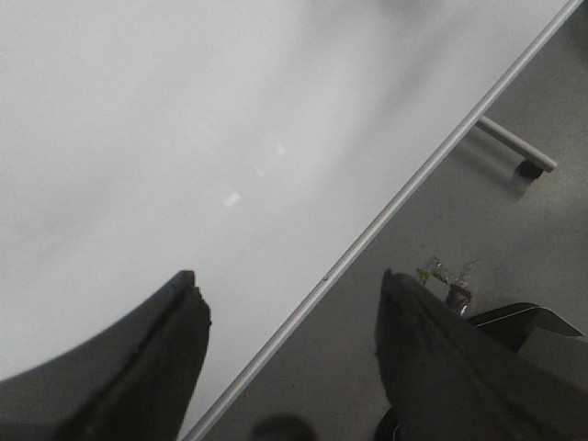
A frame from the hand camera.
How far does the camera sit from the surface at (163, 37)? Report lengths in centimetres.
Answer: 28.1 centimetres
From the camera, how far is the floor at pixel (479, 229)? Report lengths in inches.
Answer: 41.0 inches
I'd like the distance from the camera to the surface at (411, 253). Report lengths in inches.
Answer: 40.2 inches
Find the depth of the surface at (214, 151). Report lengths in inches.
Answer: 12.6 inches
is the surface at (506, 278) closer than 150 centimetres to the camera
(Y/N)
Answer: Y
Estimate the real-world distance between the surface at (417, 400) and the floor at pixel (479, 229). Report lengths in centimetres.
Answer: 103.5 centimetres
